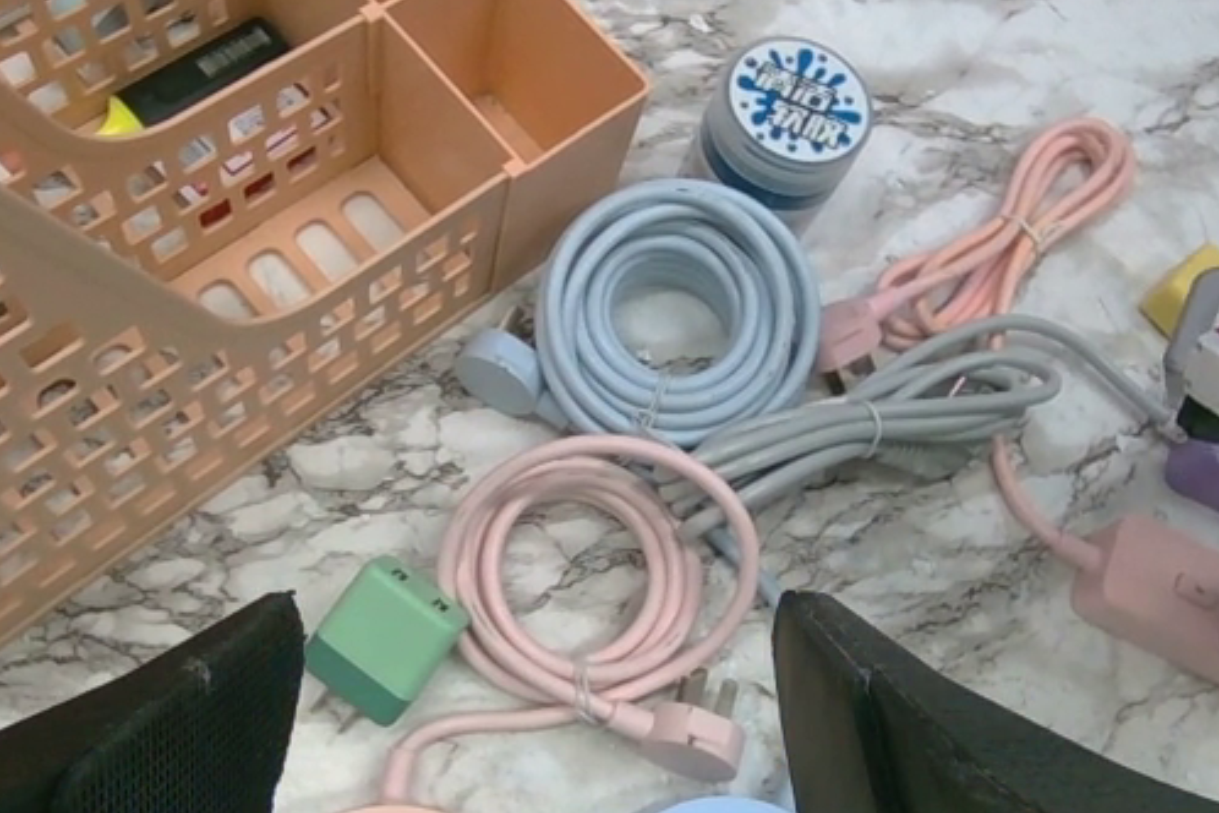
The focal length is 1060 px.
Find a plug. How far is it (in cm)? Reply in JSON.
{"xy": [387, 630], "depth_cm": 36.1}
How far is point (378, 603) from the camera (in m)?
0.361
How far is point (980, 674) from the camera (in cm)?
43.4
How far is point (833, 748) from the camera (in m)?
0.117
